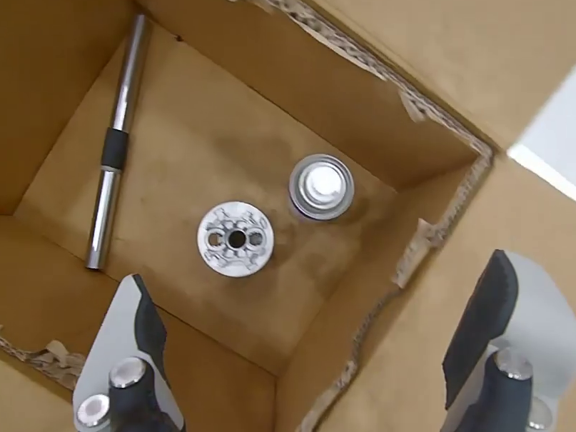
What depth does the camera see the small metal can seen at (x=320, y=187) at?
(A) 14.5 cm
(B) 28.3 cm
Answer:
(B) 28.3 cm
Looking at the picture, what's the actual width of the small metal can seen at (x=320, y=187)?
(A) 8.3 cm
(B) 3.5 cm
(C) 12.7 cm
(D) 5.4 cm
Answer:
(D) 5.4 cm
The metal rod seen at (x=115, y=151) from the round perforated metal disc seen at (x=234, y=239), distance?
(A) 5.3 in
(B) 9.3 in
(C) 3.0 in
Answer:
(A) 5.3 in
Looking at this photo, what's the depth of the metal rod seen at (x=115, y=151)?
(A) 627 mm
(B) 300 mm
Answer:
(B) 300 mm
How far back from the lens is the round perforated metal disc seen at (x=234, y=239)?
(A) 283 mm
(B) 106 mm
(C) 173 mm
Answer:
(A) 283 mm
